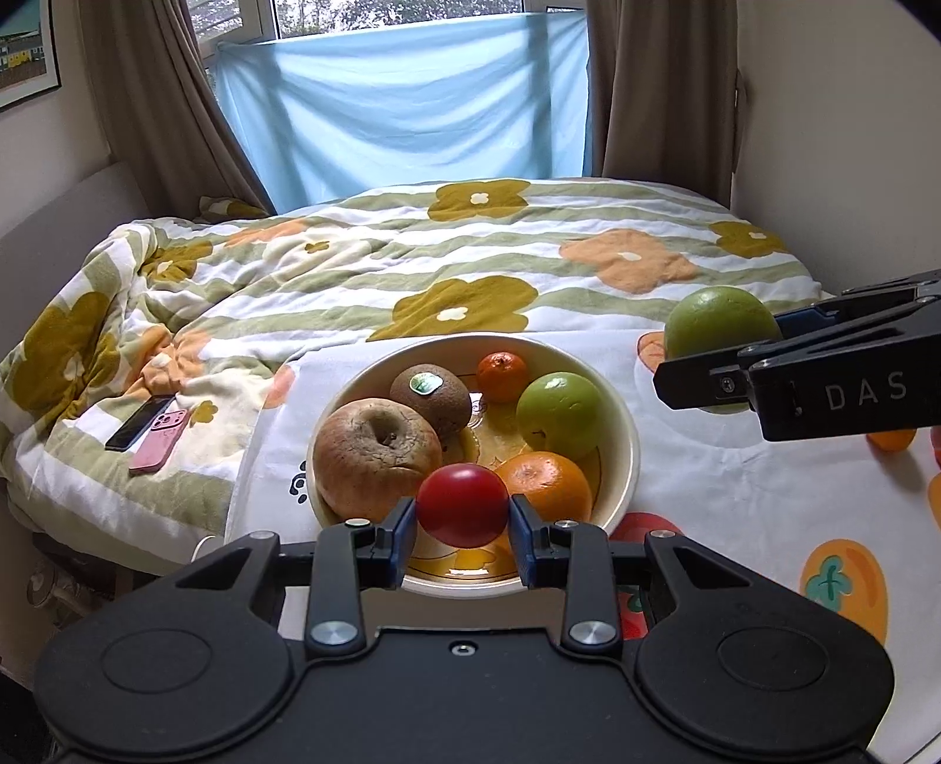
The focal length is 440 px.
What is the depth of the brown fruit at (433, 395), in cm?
30.0
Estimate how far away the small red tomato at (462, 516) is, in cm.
14.5
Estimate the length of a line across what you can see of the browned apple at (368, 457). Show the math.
Physical span ≈ 6.9 cm
Edge pixels: (321, 496), (420, 416)
Span in the image = √((420 − 321)² + (496 − 416)²) = 127 px
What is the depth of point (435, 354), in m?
0.326
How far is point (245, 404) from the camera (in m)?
0.628
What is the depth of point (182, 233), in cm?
108.9
